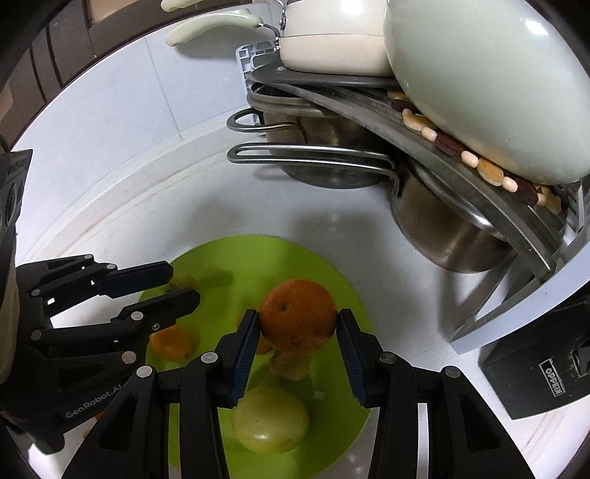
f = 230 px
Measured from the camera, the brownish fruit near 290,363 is fourteen centimetres away.
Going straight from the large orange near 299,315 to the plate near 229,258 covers twelve centimetres.
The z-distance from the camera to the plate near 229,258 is twenty centimetres.
